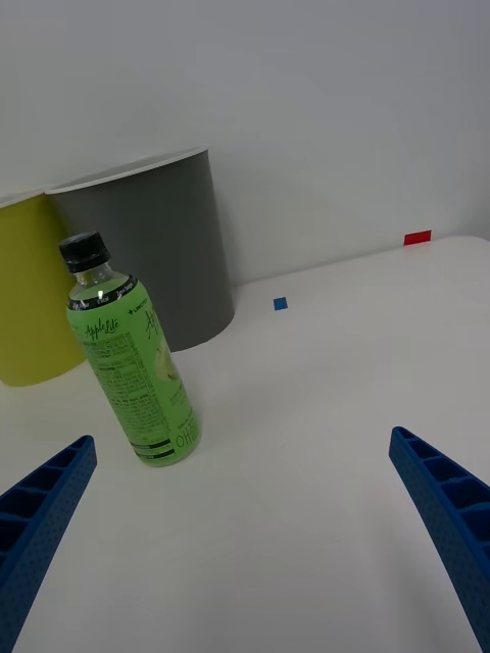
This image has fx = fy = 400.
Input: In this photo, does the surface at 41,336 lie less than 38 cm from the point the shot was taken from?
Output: no
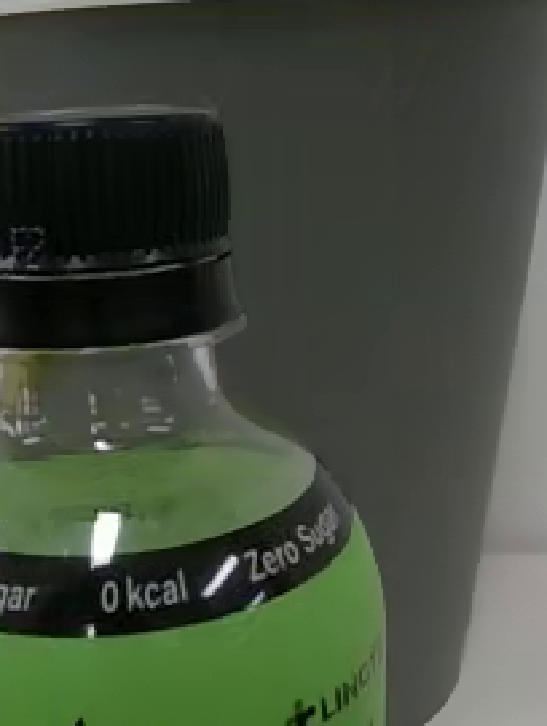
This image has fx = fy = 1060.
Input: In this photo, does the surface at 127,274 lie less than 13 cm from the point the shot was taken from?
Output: yes
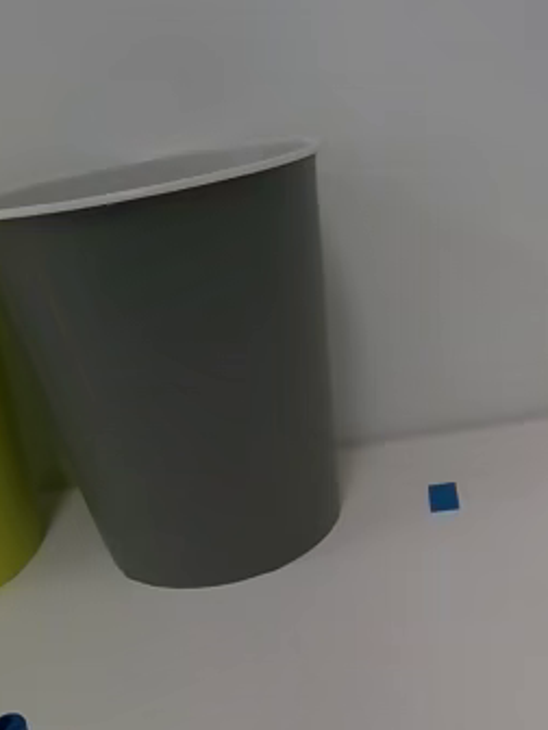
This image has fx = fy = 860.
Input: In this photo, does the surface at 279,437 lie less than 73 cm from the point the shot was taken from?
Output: yes
